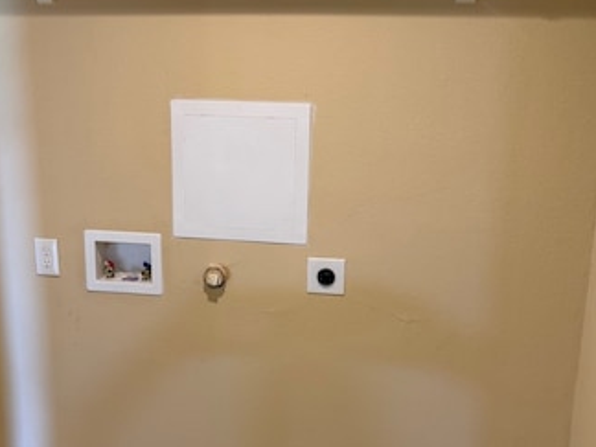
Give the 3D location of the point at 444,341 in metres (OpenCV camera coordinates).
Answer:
(0.44, 0.35, 2.36)

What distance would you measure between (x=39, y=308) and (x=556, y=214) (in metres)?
1.62

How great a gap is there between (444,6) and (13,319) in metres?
1.66

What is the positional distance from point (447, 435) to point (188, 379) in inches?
32.9

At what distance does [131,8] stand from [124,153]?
0.42m

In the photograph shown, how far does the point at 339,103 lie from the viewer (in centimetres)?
222

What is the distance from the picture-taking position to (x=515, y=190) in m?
2.22

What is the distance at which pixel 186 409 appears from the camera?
8.28 feet

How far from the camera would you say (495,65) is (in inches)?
84.9

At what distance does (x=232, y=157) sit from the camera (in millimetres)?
2292

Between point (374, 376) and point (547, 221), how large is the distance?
2.25ft

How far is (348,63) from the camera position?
2198 millimetres

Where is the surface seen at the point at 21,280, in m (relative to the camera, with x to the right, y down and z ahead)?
(-0.91, 0.19, 2.49)

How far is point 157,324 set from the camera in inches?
97.2

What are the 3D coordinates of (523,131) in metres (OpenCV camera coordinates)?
(0.61, -0.25, 2.19)

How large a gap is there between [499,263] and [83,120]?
4.27ft

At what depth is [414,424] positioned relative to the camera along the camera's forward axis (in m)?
2.43

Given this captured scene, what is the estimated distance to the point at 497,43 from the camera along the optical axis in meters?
2.14
